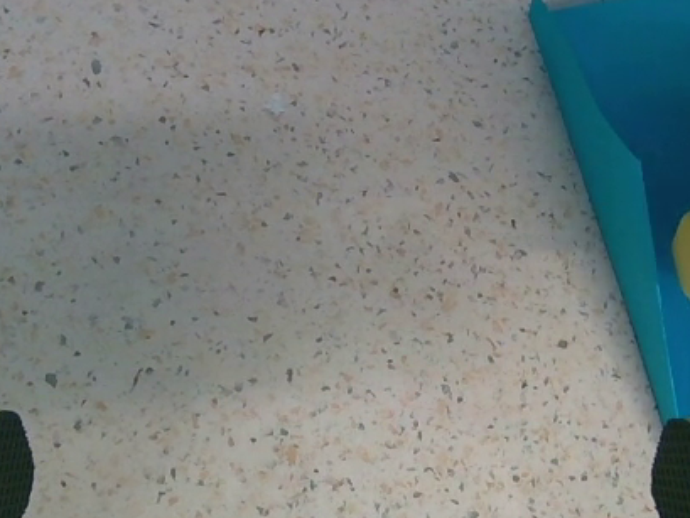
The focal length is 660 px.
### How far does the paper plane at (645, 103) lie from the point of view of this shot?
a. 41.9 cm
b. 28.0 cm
b

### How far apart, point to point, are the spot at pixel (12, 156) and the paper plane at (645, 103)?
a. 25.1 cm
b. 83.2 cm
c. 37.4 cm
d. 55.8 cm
a

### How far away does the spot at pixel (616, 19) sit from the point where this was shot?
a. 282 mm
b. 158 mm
a

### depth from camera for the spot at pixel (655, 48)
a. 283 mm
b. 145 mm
a

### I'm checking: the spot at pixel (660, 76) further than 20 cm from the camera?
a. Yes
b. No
a

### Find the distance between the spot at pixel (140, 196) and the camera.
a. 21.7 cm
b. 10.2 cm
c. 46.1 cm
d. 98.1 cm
a

